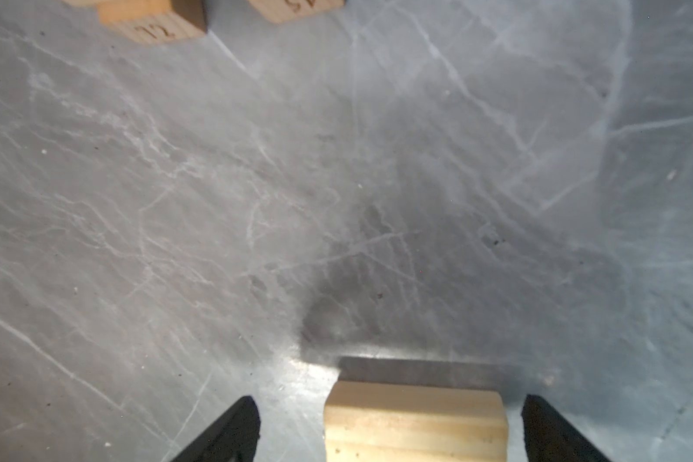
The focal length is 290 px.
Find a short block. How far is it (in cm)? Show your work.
Location: (415, 440)
Edges: (324, 435), (506, 448)
Size in the image = sqrt((506 - 324)^2 + (448 - 435)^2) = 182 px
True size ≈ 5.7 cm
Distance = focal length * true size / size in the image = 290 * 5.7 / 182 = 9.1 cm
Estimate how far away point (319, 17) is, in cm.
9.1
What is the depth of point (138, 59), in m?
0.102
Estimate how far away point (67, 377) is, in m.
0.132
